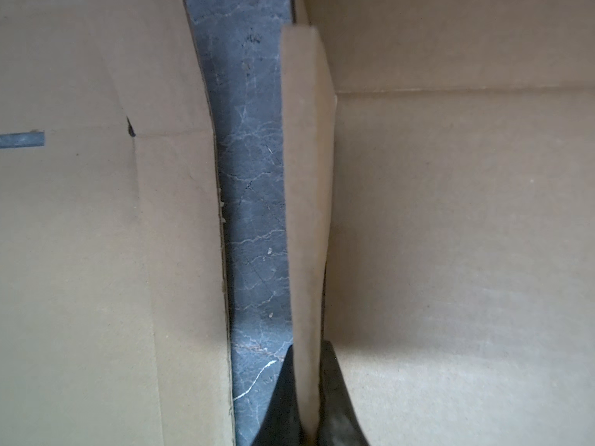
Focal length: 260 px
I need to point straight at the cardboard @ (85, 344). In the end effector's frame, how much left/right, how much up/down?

Left: 11.9 cm, down: 3.4 cm.

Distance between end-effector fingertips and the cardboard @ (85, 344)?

12.8 cm.

